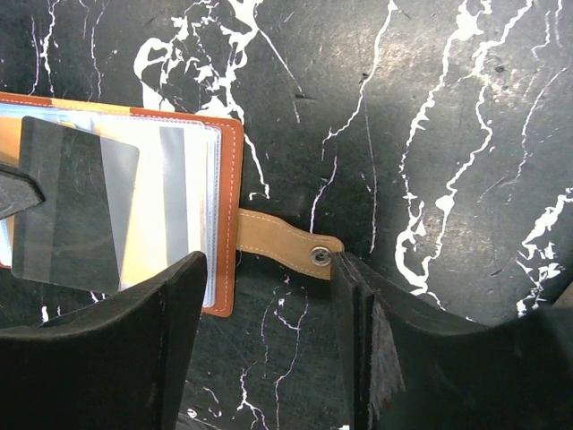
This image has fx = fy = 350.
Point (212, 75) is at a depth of 15.9 cm.
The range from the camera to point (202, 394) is 21.7 cm.
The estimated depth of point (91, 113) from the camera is 16.6 cm.
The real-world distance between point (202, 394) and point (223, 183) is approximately 13.7 cm.
